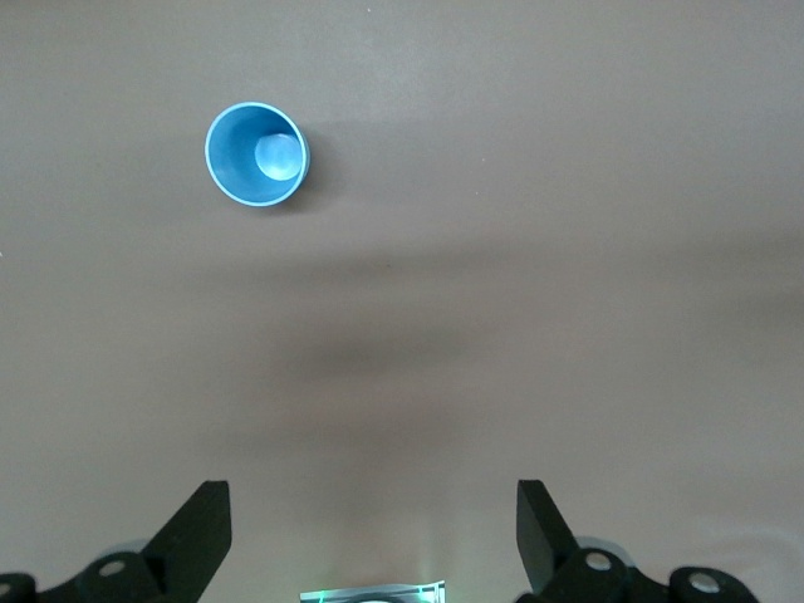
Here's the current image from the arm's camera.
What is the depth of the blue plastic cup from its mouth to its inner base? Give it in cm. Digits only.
8.1

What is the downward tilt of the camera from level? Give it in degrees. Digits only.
72

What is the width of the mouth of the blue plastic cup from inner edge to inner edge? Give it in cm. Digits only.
7.6

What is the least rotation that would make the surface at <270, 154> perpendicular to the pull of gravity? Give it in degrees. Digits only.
4

